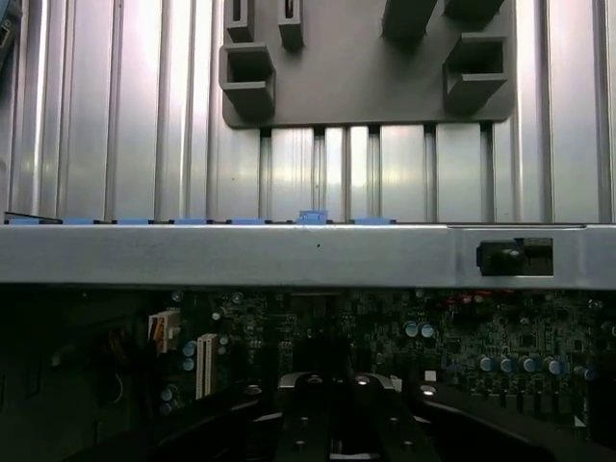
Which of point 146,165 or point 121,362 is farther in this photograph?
point 146,165

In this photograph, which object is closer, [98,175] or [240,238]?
[240,238]

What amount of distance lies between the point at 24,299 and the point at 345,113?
0.220 meters

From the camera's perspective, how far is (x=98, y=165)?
0.951ft

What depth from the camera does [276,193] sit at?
27.9cm

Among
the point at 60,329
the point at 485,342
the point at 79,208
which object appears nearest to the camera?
the point at 60,329

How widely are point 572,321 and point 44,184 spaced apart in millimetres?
388

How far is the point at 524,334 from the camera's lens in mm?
239

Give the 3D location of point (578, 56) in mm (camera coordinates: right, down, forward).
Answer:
(195, -128, 268)

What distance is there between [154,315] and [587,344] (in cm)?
27.4

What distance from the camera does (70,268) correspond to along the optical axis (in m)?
0.107

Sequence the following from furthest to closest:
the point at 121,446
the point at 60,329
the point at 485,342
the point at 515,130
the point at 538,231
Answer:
the point at 515,130 > the point at 485,342 > the point at 60,329 > the point at 538,231 > the point at 121,446

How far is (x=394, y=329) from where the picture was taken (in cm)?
24.6

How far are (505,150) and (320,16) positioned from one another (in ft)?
0.547

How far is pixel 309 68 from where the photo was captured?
278mm

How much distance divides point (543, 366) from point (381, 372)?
102 millimetres

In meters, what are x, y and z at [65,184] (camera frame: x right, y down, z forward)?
(-0.187, -0.040, 0.291)

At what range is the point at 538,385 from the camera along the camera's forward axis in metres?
0.235

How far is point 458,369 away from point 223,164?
0.216 m

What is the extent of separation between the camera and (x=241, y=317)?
10.01 inches

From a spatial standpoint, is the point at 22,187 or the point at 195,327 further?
the point at 22,187

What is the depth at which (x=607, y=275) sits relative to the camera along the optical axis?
0.318 ft

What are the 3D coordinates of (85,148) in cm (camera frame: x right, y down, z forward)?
(-17.2, -6.8, 29.2)
